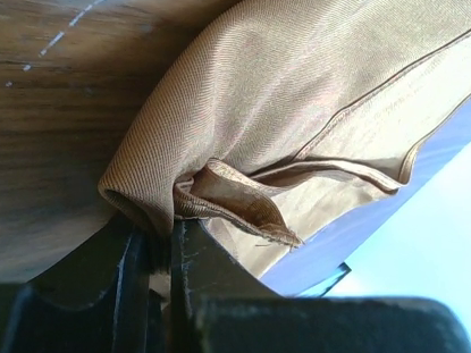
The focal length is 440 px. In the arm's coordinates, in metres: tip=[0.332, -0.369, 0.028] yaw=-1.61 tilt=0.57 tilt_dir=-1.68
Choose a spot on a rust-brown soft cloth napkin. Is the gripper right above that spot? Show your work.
Rust-brown soft cloth napkin: pixel (295, 112)
Spot straight below the gripper: (145, 174)
Error right in the image ≈ 0.064 m
Error up in the image ≈ -0.001 m
Image right, in the arm's axes = (cos(yaw), sin(yaw)) = (cos(-1.61), sin(-1.61)) = (-0.039, -0.999)
Image up, in the arm's axes = (-sin(yaw), cos(yaw)) = (0.999, -0.039)
Move = error right × image right + error up × image up = 0.064 × (-0.039, -0.999) + (-0.001) × (0.999, -0.039) = (-0.003, -0.064) m
Goal = tip + move = (0.332, -0.369) + (-0.003, -0.064) = (0.329, -0.433) m
Distance to move = √((-0.003)² + (-0.064)²) = 0.064 m
Lined up (within 0.02 m)? 0.064 ≥ 0.02, so no
